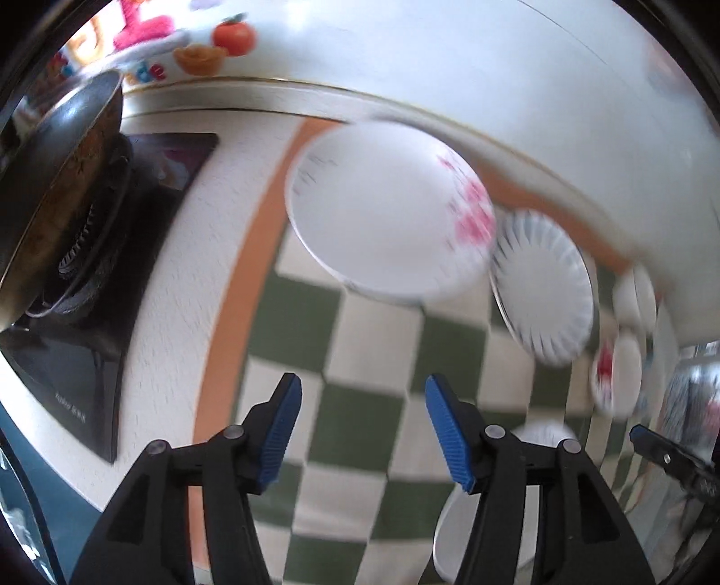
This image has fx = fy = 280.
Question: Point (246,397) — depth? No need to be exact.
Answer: 7 inches from the camera.

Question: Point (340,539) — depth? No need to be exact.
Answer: 7 inches from the camera.

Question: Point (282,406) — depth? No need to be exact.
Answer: 3 inches from the camera.

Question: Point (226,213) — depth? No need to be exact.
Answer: 8 inches from the camera.

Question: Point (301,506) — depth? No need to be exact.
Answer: 7 inches from the camera.

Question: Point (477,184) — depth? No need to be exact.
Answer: 10 inches from the camera.

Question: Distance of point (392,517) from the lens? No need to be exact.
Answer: Somewhere near 7 inches.

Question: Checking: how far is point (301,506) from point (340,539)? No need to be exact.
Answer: They're about 2 inches apart.

